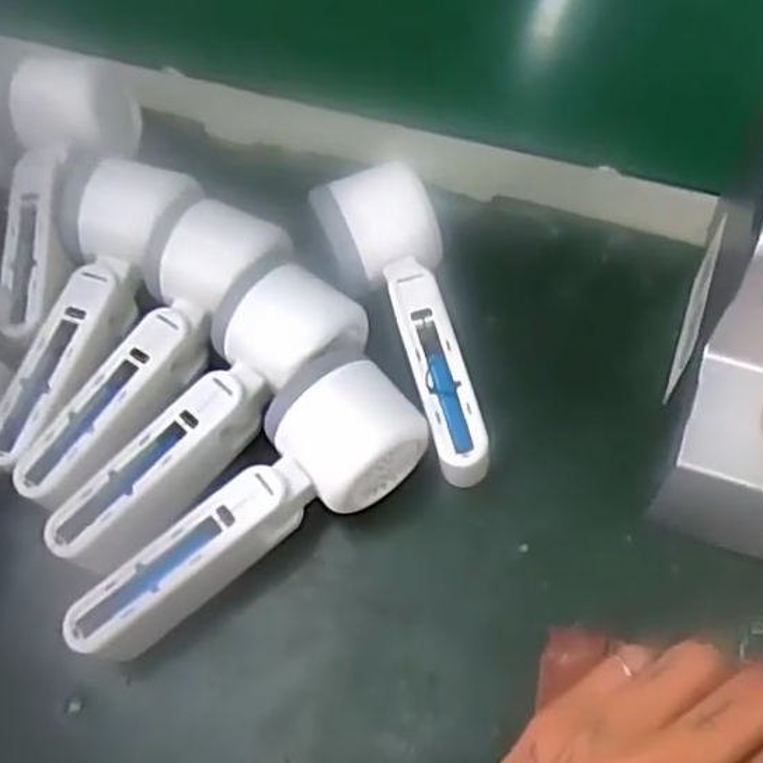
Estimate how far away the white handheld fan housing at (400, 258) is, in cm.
39.8
